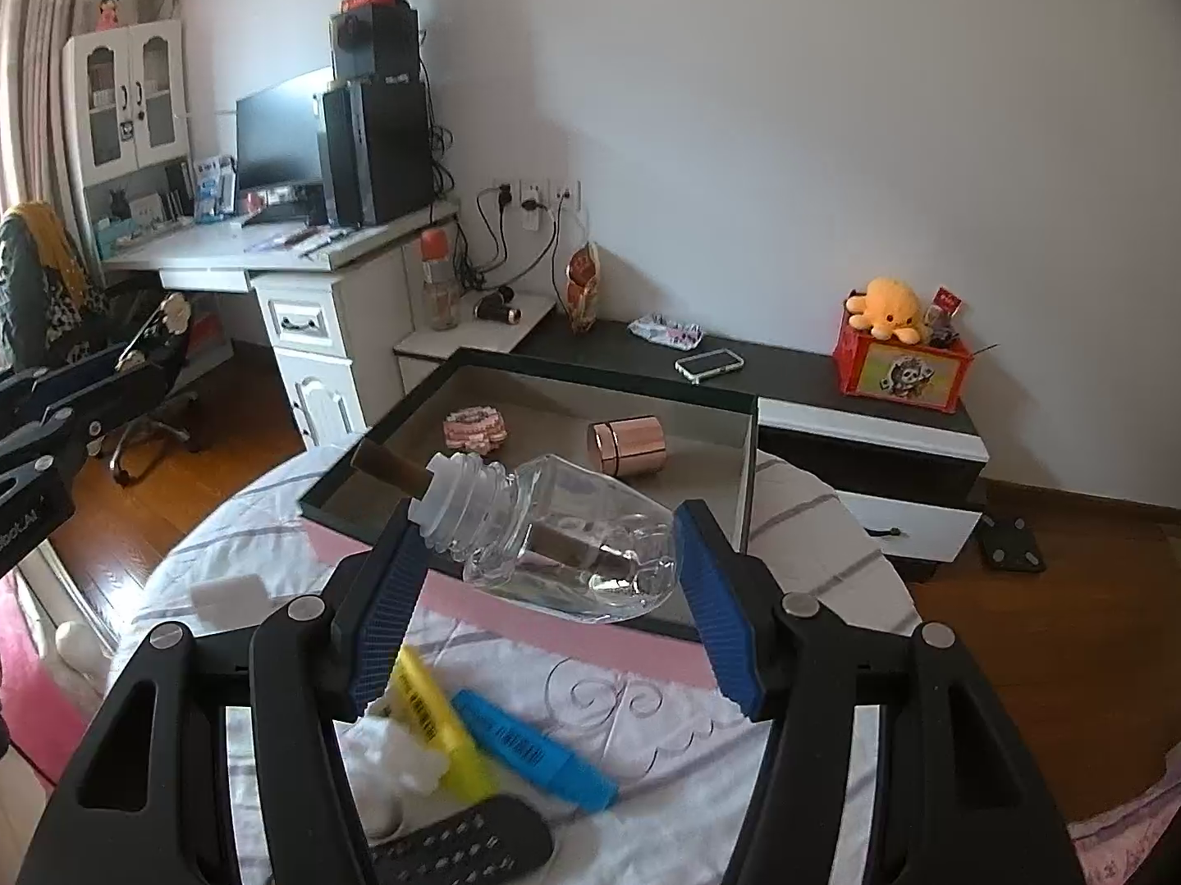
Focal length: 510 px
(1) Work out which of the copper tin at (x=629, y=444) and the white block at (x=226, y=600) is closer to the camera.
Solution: the white block
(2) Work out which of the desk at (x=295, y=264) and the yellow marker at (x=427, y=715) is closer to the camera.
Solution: the yellow marker
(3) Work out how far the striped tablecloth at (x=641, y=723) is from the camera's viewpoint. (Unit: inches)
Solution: approximately 8.6 in
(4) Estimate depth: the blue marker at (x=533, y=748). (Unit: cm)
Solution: approximately 19.9 cm
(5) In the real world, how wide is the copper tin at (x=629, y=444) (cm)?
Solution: approximately 5.7 cm
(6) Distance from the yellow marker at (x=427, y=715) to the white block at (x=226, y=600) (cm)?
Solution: approximately 13.8 cm
